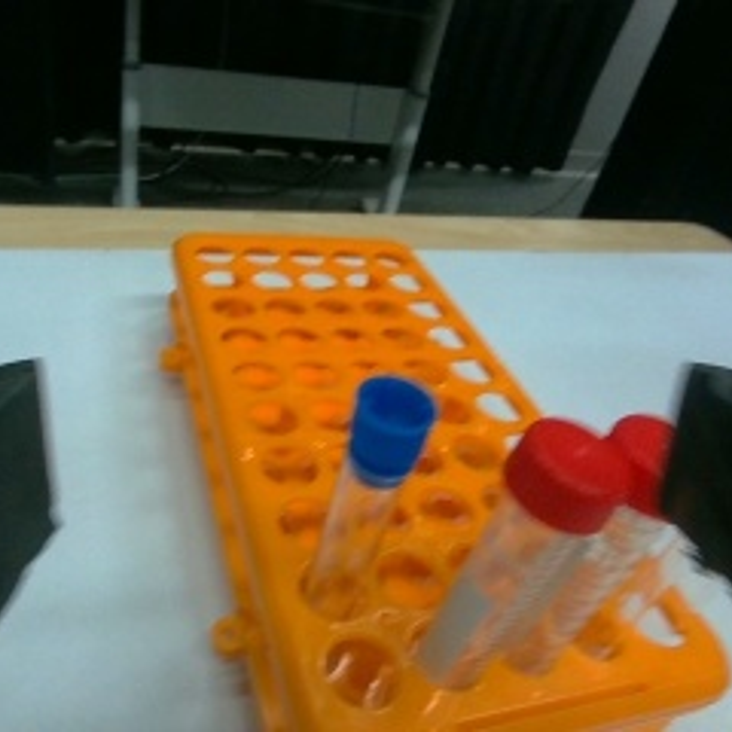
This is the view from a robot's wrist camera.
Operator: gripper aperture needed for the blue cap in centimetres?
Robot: The real width of the blue cap is roughly 1.4 centimetres.
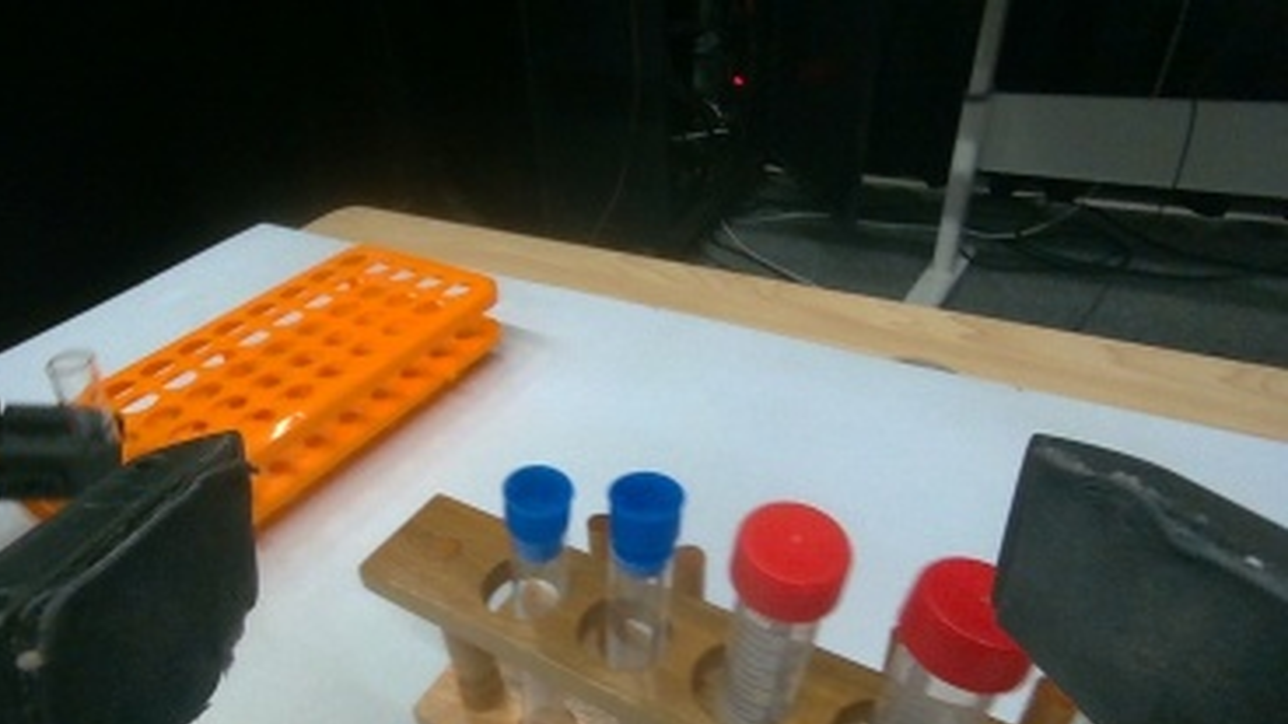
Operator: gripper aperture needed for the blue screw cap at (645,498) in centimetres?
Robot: The real width of the blue screw cap at (645,498) is roughly 1.4 centimetres.
